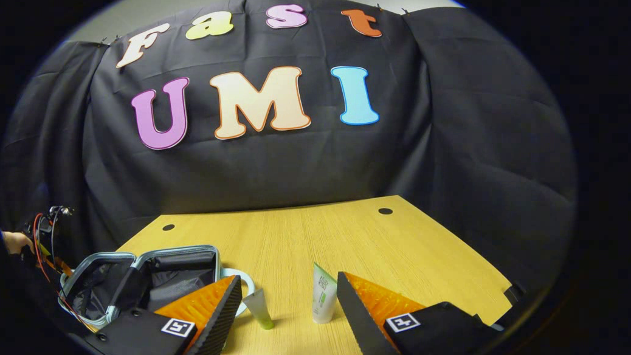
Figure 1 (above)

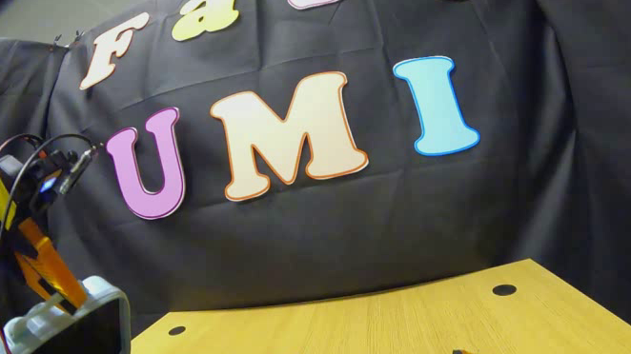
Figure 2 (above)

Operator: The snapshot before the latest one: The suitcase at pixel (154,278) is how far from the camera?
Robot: 11.3 in
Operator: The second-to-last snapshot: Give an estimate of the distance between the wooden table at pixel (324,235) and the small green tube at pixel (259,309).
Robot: 14.5 in
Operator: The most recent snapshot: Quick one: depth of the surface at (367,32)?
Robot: 29.4 in
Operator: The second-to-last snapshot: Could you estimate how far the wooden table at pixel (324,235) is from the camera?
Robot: 22.1 in
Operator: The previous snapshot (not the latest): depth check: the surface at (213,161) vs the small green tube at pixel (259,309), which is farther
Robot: the surface at (213,161)
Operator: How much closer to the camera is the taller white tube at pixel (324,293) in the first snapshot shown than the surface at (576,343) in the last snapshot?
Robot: 1.8 in
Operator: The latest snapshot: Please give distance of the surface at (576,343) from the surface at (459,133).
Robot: 22.8 in
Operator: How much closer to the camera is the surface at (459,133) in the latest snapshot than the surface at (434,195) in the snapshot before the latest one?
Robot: 7.1 in
